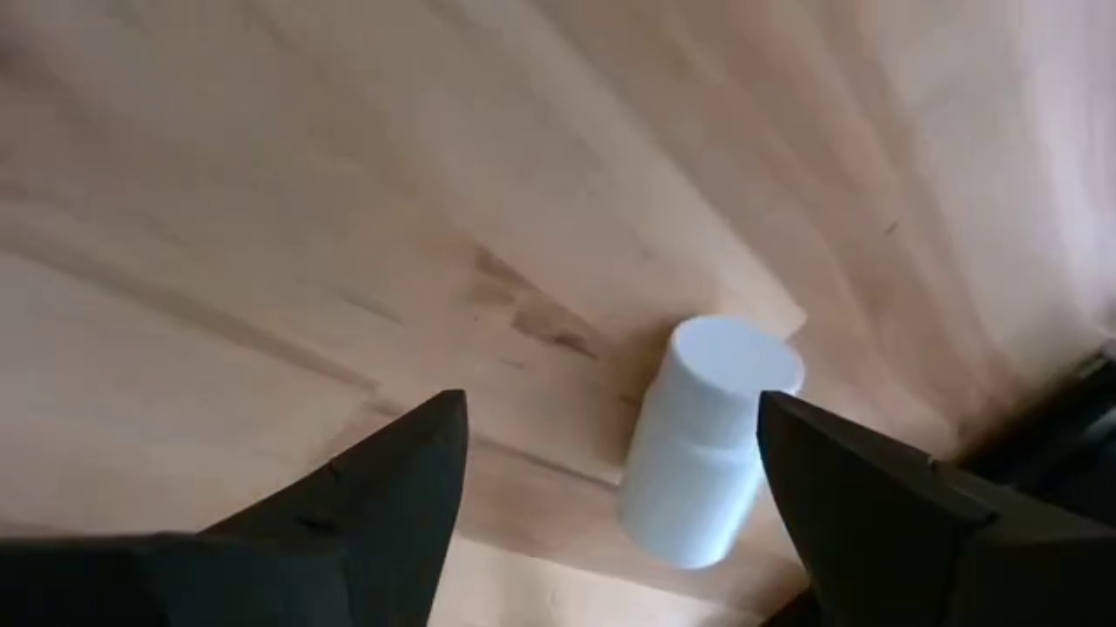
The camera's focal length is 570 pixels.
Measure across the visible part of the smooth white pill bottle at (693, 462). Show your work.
True size ≈ 7.5 cm
Edges: (656, 556), (751, 320)
Size in the image = √((751 - 656)² + (556 - 320)²) = 254 px
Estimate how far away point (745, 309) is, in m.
0.18
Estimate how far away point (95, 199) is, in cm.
10.1
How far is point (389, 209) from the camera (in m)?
0.12
